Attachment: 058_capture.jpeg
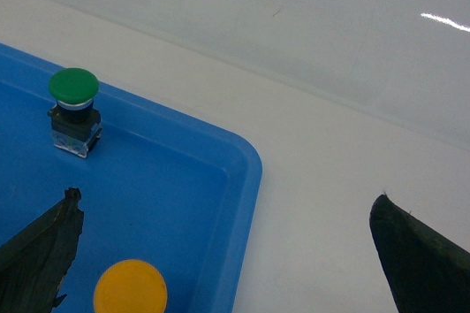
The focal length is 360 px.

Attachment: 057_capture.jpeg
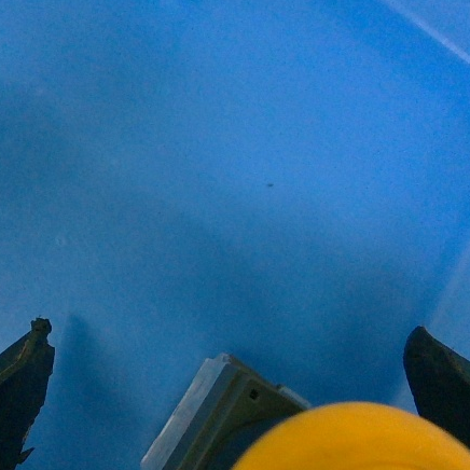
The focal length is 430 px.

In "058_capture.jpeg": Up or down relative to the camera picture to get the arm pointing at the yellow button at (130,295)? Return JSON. {"answer": "down"}
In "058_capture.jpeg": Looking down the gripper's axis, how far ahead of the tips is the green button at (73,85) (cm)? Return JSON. {"answer_cm": 17.4}
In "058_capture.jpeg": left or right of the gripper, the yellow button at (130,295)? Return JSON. {"answer": "left"}
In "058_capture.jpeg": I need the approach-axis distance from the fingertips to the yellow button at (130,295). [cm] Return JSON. {"answer_cm": 3.7}
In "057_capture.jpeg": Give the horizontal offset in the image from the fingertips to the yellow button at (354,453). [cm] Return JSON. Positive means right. {"right_cm": 1.5}
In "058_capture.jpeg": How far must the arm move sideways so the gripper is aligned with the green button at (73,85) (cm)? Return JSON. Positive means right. {"right_cm": -10.4}
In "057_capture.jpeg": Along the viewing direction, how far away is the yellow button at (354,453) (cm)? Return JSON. {"answer_cm": 6.0}
